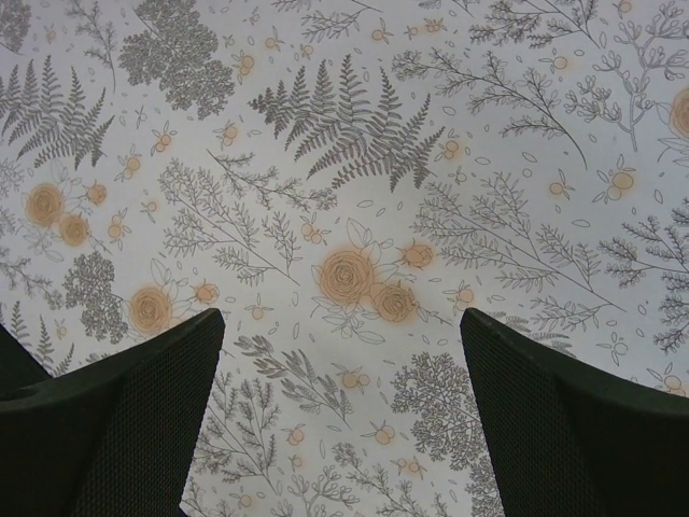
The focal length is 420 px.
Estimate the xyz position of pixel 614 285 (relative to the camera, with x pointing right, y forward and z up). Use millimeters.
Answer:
(182, 283, -15)

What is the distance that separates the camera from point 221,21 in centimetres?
35.4

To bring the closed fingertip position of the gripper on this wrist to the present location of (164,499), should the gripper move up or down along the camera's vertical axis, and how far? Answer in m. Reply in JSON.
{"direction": "down", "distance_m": 0.038}

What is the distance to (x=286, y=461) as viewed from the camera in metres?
0.326

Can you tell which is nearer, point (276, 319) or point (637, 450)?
point (637, 450)

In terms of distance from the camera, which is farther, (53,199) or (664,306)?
(53,199)

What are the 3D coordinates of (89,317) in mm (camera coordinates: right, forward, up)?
(-224, 368, -47)

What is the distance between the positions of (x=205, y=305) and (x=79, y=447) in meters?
0.285

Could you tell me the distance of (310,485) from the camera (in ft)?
1.054

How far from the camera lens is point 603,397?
7.2 cm

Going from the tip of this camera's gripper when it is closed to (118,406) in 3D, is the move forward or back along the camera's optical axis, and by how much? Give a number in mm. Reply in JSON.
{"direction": "back", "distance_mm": 67}

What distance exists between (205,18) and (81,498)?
38.6cm

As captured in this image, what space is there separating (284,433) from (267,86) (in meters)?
0.277

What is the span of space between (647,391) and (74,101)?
0.461 metres

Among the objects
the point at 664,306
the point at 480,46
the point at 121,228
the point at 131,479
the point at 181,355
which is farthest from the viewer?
the point at 121,228

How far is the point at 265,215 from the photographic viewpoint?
0.338 m

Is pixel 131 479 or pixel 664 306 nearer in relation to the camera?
pixel 131 479

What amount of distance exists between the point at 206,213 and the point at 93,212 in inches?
4.38

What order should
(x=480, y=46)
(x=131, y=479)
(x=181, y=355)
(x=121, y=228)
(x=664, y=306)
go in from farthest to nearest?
(x=121, y=228) > (x=480, y=46) > (x=664, y=306) > (x=181, y=355) > (x=131, y=479)

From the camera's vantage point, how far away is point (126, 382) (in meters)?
0.085

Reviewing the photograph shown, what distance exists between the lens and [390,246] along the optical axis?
316 millimetres

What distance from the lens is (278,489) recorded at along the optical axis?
327 mm

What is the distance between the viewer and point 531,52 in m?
0.301

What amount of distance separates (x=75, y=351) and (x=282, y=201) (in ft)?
0.753

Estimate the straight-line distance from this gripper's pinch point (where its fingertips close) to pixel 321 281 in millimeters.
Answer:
178

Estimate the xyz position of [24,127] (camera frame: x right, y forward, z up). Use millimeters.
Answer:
(-301, 392, 127)

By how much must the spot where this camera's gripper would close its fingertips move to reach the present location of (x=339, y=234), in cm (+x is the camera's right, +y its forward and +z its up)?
(-0.3, 17.6, 4.1)
